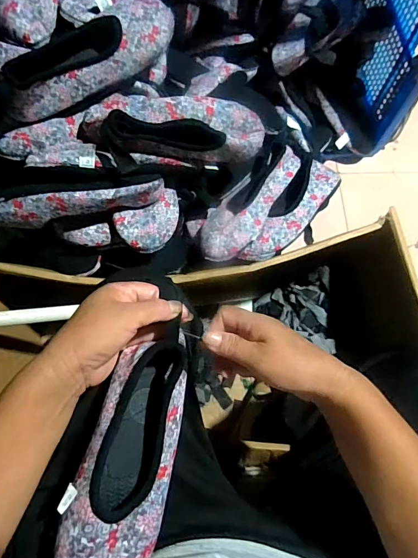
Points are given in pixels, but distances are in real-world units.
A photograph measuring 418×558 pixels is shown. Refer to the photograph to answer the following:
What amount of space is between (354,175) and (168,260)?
2.008 ft

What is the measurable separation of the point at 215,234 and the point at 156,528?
1.373 ft

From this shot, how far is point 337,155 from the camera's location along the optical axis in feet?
3.349

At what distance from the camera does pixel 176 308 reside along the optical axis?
14.65 inches

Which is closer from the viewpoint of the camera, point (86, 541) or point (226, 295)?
point (86, 541)

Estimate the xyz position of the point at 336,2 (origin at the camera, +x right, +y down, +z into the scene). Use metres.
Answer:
(0.270, -0.583, 0.833)

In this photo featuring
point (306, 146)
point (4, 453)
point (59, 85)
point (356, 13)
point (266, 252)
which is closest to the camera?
point (4, 453)

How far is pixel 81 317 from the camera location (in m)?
0.330

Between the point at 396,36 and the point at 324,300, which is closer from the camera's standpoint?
the point at 324,300

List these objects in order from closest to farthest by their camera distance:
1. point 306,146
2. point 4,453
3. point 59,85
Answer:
point 4,453
point 59,85
point 306,146

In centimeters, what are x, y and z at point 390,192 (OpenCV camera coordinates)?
(47.7, -22.8, 103.7)

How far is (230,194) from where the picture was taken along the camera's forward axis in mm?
699

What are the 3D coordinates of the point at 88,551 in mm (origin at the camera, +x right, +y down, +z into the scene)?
(-98, 223, 317)

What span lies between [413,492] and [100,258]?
0.538 m

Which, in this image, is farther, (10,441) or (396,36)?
(396,36)

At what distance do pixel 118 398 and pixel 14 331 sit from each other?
40.8 centimetres

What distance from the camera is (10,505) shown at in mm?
309

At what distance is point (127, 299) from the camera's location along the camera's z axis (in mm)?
363

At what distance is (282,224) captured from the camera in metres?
0.675

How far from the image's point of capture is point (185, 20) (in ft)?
2.446

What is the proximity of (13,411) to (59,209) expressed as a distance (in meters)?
0.317

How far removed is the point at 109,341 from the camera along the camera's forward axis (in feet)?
1.082

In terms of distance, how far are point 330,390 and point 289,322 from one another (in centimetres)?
50.8
